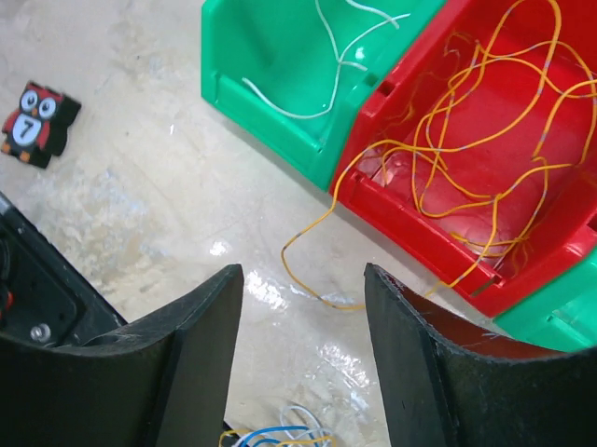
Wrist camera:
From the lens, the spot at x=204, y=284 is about 11.7 cm away.
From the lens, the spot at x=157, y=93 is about 31.3 cm away.
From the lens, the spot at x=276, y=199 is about 27.3 cm away.
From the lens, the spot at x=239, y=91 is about 24.3 cm away.
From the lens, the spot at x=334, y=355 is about 24.7 cm away.
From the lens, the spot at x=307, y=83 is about 27.9 cm away.
